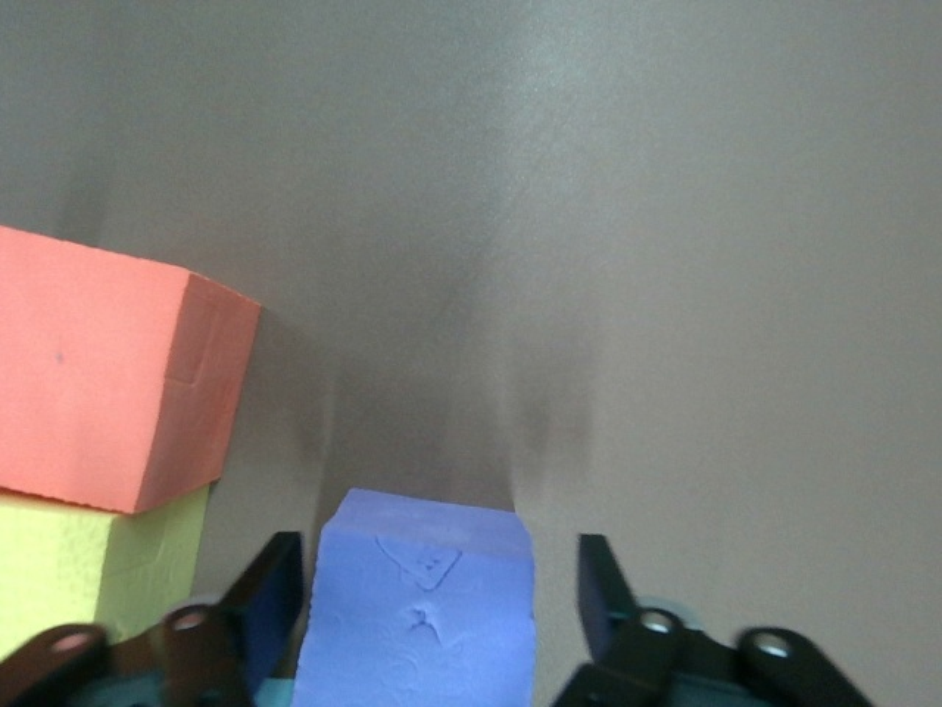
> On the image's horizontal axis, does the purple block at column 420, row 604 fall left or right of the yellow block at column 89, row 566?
Right.
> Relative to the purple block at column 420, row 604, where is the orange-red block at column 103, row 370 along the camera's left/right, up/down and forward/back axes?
Left: 7.6 cm; up: 5.8 cm; back: 0.6 cm.
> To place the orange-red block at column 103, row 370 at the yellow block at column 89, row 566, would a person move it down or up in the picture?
Down.
